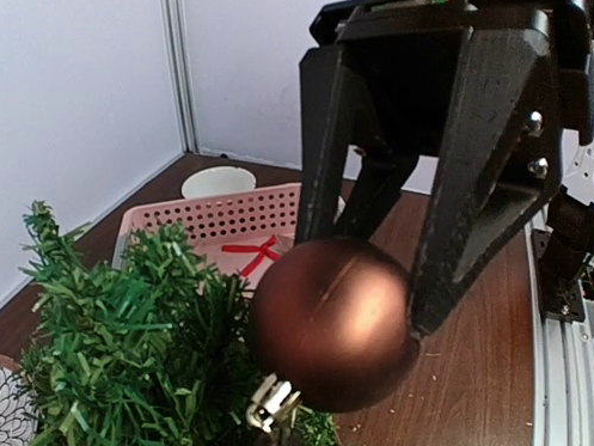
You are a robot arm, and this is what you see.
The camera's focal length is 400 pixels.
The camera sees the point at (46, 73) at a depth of 52.4 centimeters.
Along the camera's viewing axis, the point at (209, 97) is 84.2 centimeters out.
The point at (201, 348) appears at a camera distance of 15.0 centimeters.
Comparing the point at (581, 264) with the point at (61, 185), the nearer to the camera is the point at (581, 264).
